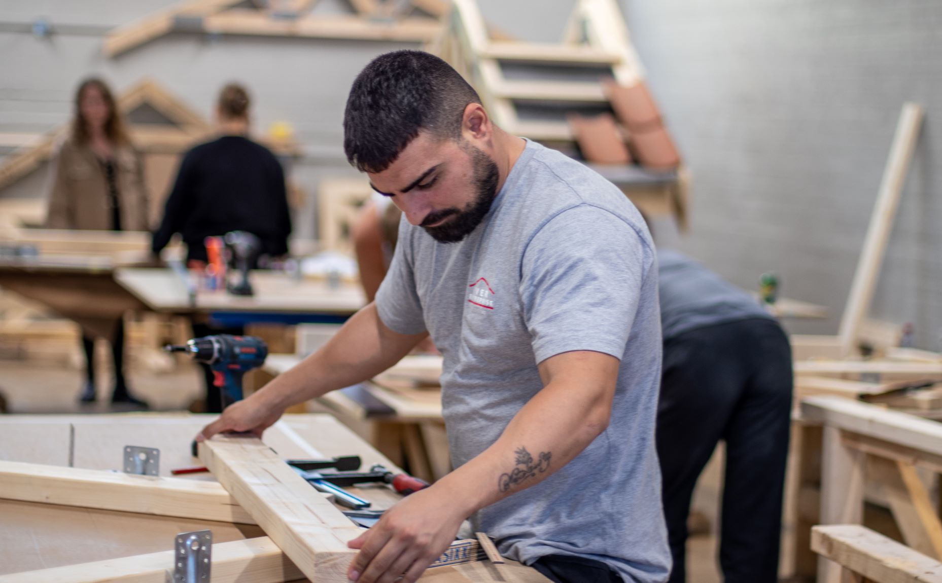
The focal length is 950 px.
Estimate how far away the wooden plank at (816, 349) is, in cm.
409.0
